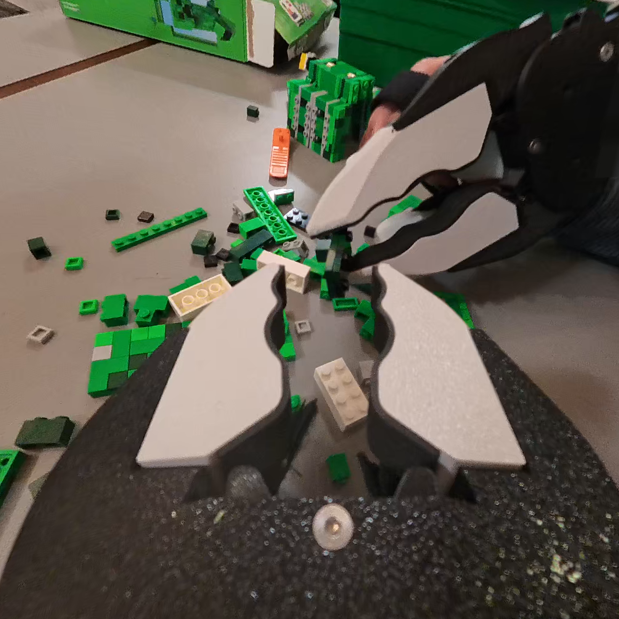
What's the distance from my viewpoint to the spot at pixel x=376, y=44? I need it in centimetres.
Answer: 40 cm
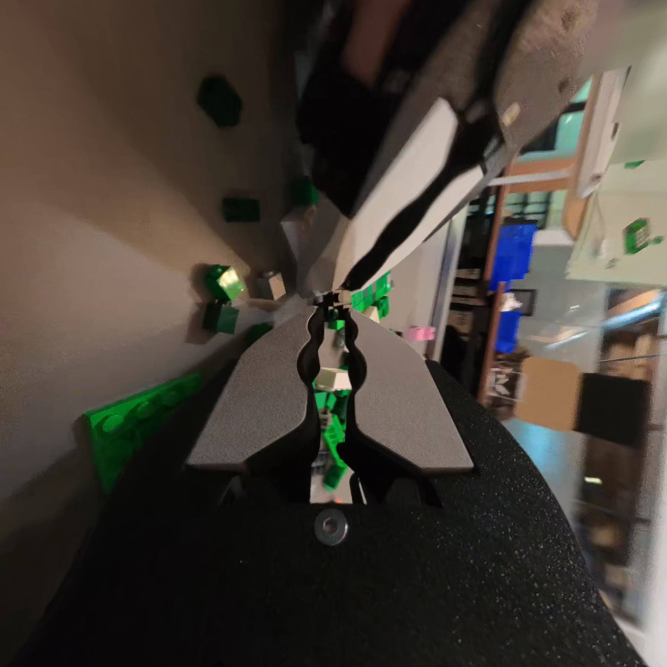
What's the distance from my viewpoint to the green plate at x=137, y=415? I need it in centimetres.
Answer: 8 cm
